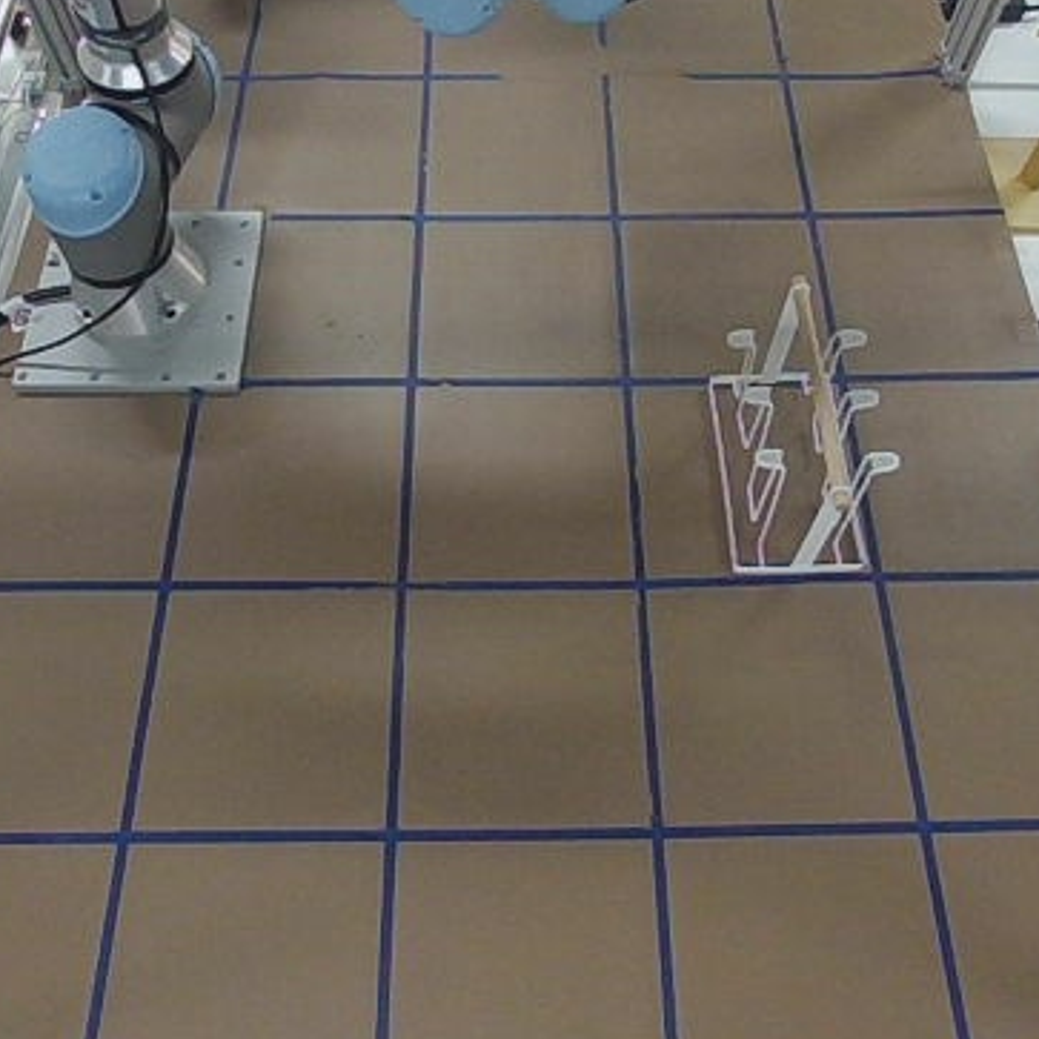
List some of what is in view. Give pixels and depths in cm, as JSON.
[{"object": "white wire cup rack", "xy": [797, 488], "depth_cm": 110.6}]
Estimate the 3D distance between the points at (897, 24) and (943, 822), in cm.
106.6
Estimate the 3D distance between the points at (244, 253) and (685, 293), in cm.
52.8
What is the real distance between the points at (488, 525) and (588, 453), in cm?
13.7
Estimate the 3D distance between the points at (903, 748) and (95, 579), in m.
0.80
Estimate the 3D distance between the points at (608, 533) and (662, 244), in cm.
39.0
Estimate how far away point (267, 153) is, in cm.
135.1
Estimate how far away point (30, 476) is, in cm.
112.4
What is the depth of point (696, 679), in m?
1.01
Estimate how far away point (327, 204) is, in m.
1.31
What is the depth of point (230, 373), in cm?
118.0
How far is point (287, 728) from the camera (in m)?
0.99
